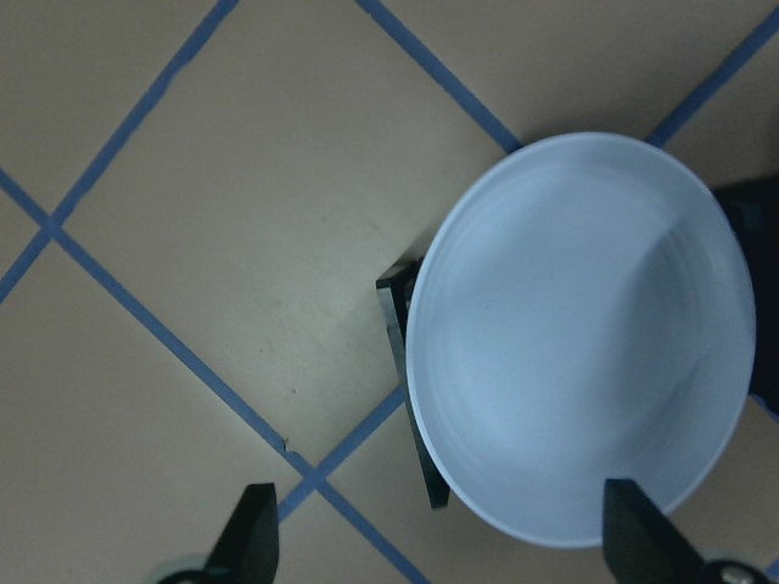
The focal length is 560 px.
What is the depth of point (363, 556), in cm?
35.8
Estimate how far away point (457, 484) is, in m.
0.27
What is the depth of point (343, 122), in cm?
32.0
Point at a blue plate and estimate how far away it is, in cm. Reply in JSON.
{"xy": [572, 340], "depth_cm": 30.8}
